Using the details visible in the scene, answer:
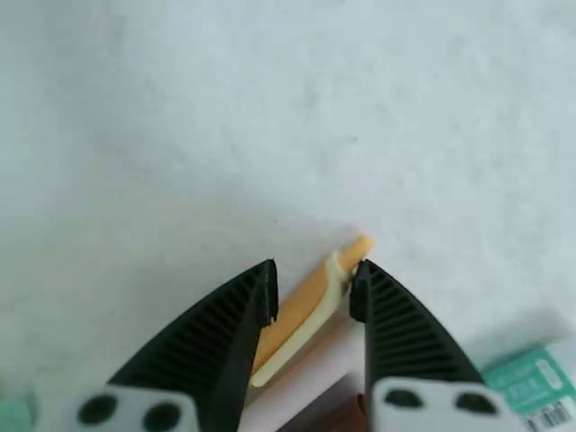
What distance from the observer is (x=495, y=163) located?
0.452 feet

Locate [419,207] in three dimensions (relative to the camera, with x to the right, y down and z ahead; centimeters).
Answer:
(4.3, -0.3, 14.3)

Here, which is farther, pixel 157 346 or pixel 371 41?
pixel 371 41

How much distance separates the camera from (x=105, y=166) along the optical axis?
14.9 cm

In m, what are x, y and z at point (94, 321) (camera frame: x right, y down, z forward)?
(-0.080, 0.042, 0.162)

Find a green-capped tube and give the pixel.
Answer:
(530,383)

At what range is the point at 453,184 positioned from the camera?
14.1cm

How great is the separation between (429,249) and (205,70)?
0.10 m

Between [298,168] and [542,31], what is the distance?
9.0cm

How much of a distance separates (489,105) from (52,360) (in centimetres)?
19.3

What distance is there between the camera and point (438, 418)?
7.5 cm

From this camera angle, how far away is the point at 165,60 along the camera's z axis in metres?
0.14

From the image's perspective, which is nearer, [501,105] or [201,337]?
[201,337]

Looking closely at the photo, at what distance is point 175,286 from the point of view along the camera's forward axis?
155 mm

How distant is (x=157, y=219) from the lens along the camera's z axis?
0.15 metres

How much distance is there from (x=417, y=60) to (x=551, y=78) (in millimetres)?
43

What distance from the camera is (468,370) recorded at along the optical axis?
3.43 inches
